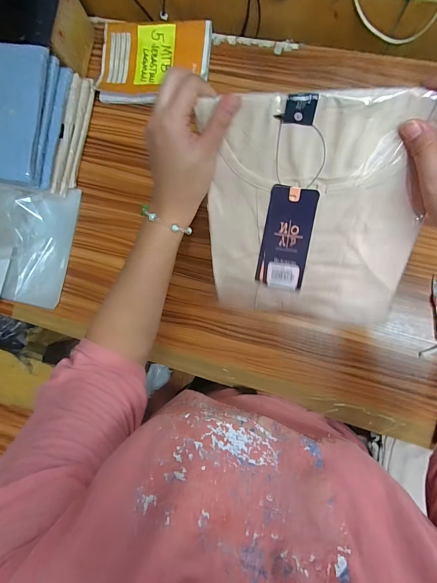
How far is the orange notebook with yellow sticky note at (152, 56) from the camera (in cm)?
54.3
